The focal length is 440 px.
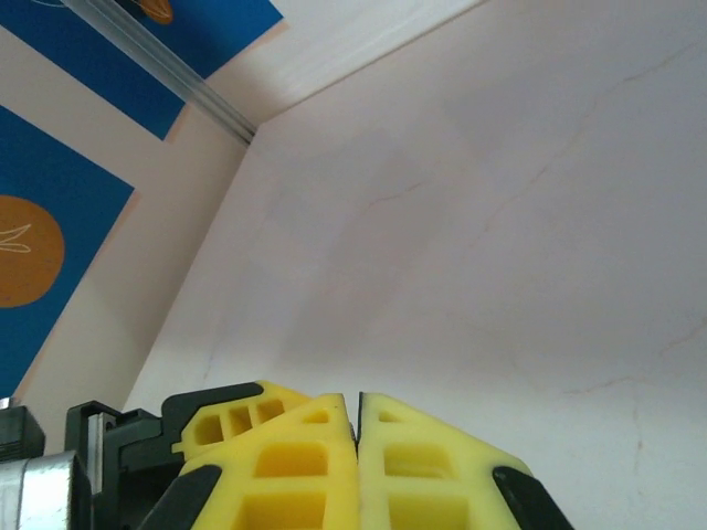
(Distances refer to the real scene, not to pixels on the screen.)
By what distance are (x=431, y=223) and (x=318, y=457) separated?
35.4cm

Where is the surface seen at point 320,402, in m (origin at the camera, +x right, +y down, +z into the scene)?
(-0.006, 0.027, 0.087)

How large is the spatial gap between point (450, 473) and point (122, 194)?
2.583ft

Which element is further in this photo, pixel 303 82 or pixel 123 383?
pixel 303 82

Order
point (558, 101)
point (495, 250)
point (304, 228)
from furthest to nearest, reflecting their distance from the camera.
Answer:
point (304, 228) → point (558, 101) → point (495, 250)

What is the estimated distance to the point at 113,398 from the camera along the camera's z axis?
687 millimetres

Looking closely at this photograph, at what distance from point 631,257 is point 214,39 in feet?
2.37

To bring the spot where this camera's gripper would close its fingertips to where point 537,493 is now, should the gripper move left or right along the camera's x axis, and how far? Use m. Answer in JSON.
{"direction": "right", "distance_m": 0.024}

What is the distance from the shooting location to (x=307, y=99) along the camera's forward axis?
2.552 ft

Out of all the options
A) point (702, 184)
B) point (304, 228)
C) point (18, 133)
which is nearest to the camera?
point (702, 184)

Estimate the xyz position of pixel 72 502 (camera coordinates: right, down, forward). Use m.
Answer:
(-0.066, 0.057, 0.102)

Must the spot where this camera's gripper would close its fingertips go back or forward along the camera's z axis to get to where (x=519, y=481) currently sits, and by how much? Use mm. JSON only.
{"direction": "back", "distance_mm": 34}

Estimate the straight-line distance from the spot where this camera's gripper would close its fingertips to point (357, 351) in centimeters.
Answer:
29.8

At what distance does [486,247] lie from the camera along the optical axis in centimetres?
35.2

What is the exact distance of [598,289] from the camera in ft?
0.91

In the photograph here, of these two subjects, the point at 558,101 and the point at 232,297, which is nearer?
the point at 558,101

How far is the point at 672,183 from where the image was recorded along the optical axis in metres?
0.28

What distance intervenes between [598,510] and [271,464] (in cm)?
22.5

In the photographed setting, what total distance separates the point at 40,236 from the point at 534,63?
0.70 m

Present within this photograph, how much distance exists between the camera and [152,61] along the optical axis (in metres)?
0.77

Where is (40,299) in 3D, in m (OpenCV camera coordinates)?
(-0.458, 0.051, 0.633)

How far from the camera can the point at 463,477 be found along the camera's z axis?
0.06 metres

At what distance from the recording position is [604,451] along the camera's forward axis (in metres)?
0.23

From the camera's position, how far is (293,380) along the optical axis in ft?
1.40

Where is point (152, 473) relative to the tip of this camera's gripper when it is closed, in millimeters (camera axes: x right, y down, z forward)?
(-73, 42, 62)

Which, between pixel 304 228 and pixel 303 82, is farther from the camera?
pixel 303 82

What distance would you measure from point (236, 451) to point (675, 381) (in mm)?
249
